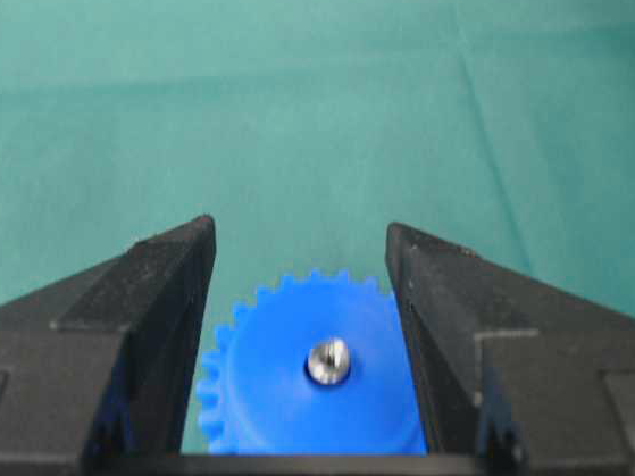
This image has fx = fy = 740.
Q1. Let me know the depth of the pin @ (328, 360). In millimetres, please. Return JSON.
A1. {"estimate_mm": 212}

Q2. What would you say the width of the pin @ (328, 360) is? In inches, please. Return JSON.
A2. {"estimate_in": 0.5}

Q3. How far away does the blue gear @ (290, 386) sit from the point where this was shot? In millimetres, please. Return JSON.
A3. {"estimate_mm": 209}

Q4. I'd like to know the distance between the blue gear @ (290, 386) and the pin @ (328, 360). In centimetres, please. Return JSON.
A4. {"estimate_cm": 1.3}

